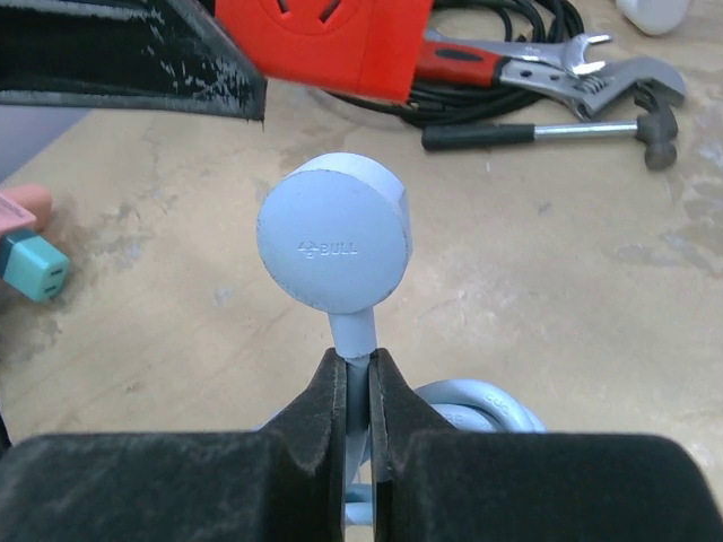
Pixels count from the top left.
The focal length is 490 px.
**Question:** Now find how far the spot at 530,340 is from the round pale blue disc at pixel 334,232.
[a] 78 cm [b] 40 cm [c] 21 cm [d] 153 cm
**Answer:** [c]

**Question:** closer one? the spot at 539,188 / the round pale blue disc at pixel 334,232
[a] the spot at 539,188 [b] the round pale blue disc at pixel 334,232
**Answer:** [b]

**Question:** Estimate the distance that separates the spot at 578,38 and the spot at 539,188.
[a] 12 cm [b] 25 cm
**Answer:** [a]

